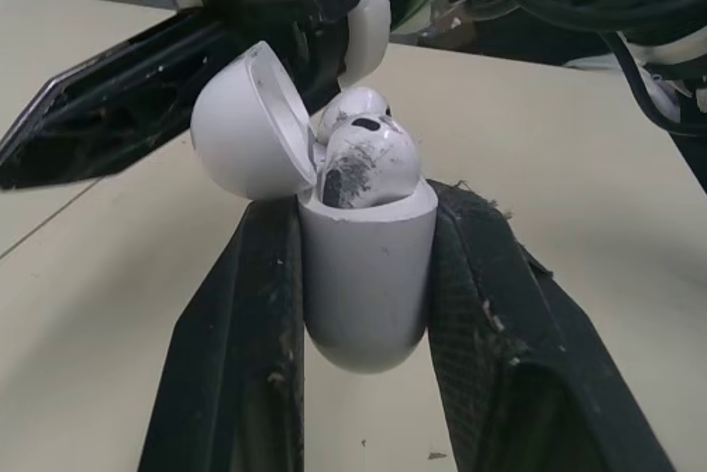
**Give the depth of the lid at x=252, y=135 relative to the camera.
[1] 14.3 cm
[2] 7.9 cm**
2

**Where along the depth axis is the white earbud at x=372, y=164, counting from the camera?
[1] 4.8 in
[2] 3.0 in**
2

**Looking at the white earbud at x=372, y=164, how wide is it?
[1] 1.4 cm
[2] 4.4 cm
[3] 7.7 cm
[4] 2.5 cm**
1

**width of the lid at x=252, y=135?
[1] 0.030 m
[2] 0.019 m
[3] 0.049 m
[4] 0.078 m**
2

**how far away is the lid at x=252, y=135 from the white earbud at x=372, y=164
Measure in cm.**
1.7 cm.

